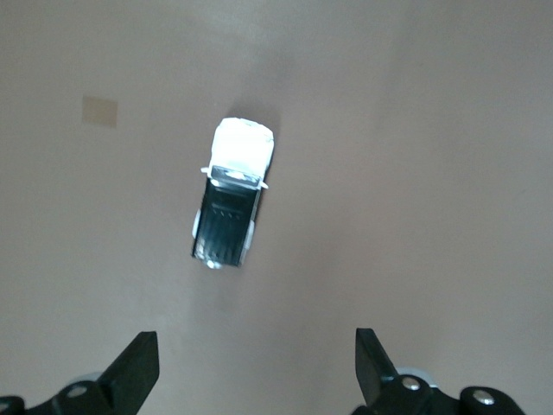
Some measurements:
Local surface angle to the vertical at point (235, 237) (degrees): 83 deg
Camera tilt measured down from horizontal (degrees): 76 deg
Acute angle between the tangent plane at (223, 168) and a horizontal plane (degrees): 30 deg
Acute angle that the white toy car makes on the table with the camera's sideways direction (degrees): 77 deg
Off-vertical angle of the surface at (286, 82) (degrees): 90 deg
